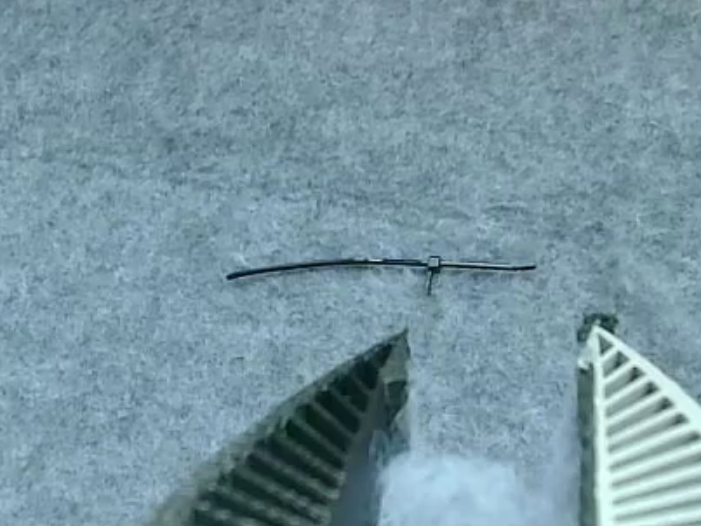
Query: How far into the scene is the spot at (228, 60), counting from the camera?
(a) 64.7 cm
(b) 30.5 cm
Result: b
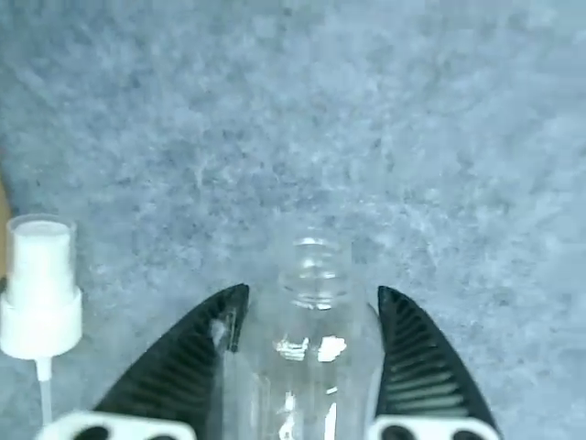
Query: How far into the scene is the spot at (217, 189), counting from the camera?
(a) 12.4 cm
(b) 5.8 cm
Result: a
